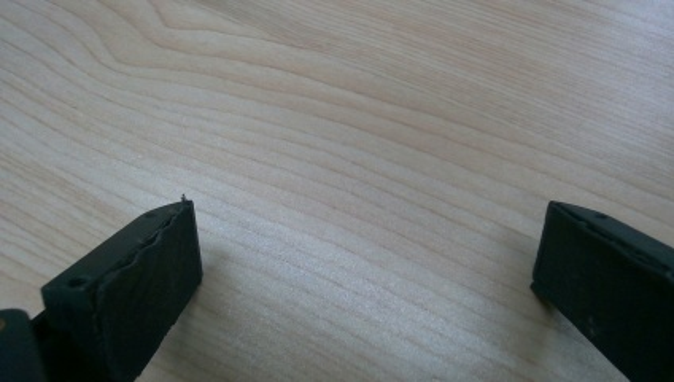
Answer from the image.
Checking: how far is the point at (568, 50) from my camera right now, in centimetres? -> 13.3 cm
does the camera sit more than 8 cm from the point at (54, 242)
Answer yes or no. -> Yes
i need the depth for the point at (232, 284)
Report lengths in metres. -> 0.092 m
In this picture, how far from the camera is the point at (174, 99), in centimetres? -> 12.1 cm
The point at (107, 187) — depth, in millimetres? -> 105 mm
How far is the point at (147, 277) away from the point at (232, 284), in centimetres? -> 3.1 cm
